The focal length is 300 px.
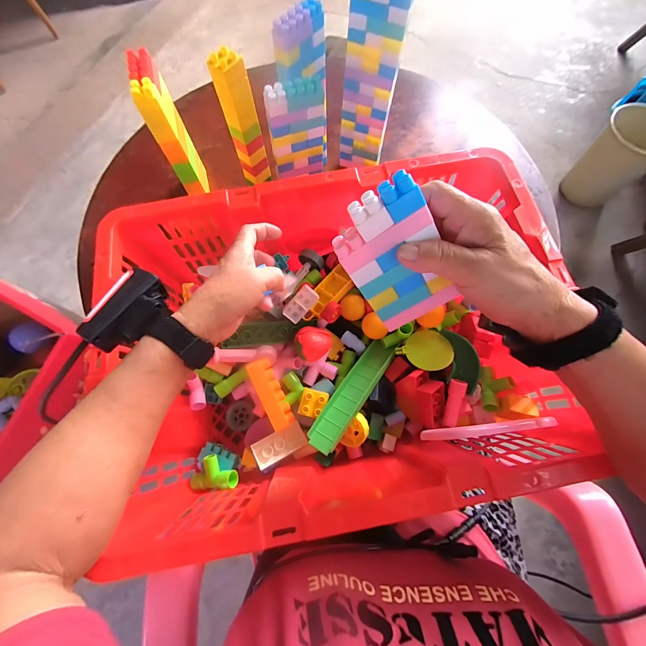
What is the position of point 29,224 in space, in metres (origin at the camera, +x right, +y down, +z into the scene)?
(-1.128, -0.379, 1.144)

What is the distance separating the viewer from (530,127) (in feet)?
3.986

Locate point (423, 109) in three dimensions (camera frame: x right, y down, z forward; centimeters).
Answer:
(20.1, -42.6, 59.3)

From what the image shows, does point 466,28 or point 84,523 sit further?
point 466,28

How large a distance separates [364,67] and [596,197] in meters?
1.228

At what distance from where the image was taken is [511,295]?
0.193 m

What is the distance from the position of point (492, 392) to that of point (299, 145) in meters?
0.409

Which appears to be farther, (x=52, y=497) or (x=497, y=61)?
(x=497, y=61)

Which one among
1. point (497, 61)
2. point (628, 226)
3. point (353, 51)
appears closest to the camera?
point (353, 51)

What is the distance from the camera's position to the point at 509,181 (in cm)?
33.5

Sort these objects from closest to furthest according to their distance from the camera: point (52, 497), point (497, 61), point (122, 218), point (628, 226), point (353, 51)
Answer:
point (52, 497)
point (122, 218)
point (353, 51)
point (628, 226)
point (497, 61)

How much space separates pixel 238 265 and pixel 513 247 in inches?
8.52

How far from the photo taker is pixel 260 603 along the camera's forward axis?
9.02 inches

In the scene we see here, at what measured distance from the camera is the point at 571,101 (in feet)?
4.122

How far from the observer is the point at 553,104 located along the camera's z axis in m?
1.275

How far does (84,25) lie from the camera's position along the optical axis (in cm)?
142.2

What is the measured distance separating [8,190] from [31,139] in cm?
25.9

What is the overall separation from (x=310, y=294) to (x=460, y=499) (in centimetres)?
26.4

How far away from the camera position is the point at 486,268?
0.629ft

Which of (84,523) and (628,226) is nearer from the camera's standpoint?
(84,523)

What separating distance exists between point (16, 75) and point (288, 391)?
199.8 centimetres

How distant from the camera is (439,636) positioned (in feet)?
0.688

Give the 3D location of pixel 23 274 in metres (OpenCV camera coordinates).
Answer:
(-1.076, -0.175, 1.068)
